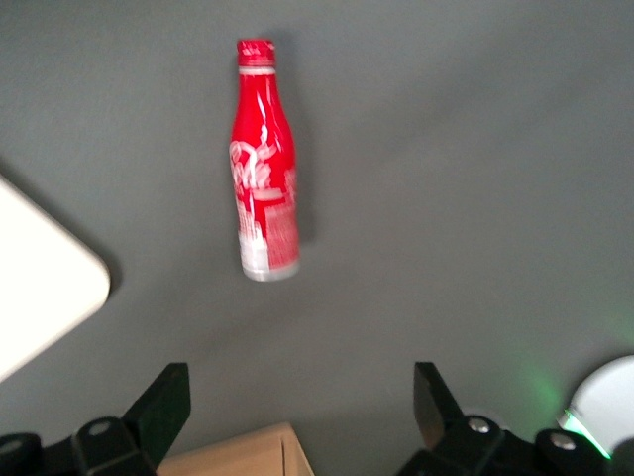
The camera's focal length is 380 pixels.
Q: How far left or right should I steer the arm to line up with the bottle?
1: right 3.5 centimeters 2: left 3.5 centimeters
A: 2
Q: With 8.8 centimeters more along my pointing direction, would I still be short of the bottle?
1: Yes 2: No
A: 1
Q: What's the gripper-frame vertical offset between the gripper's line and the bottle?
1: down 10.2 centimeters 2: up 10.2 centimeters
A: 2
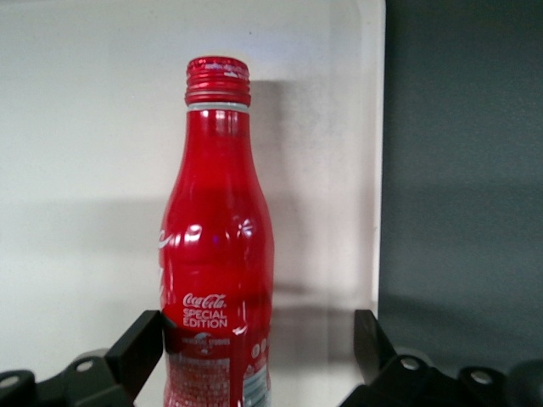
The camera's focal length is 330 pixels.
Q: How far left or right should I steer the arm to line up with the bottle?
A: Left 1.3 centimeters
Q: What's the gripper-frame vertical offset between the gripper's line and the bottle?
1: up 4.2 centimeters 2: down 4.2 centimeters
A: 1
